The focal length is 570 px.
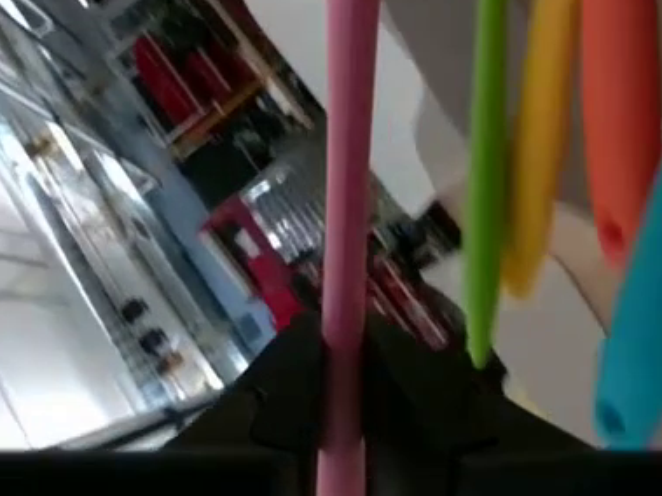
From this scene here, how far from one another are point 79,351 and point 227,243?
361.6 cm

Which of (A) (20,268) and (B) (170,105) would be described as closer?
(A) (20,268)

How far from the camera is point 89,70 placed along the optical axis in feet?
16.740

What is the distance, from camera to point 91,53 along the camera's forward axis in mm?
5087

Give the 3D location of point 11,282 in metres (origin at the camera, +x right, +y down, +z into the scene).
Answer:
(-2.150, 0.231, 3.613)

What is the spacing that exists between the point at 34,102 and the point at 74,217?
116.4cm

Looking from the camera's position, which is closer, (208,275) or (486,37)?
(486,37)

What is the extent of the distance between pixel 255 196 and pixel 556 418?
35.7 centimetres

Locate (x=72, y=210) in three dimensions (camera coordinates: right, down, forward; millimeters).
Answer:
(-2123, -307, 4457)

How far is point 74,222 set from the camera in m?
4.417

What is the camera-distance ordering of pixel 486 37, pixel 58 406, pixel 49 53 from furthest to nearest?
1. pixel 49 53
2. pixel 58 406
3. pixel 486 37

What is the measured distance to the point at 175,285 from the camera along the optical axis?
4.761 metres

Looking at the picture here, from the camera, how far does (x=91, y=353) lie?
12.768 feet

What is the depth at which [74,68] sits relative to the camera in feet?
16.854

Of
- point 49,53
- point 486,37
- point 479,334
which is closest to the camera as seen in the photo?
point 486,37

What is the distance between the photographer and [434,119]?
258 mm

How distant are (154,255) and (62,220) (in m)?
0.811

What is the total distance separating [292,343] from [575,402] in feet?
1.486

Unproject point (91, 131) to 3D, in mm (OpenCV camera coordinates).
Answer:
(-2216, -1073, 5029)

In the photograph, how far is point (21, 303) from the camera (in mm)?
3600

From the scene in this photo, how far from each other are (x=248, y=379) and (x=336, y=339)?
2.0cm

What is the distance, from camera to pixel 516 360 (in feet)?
1.512
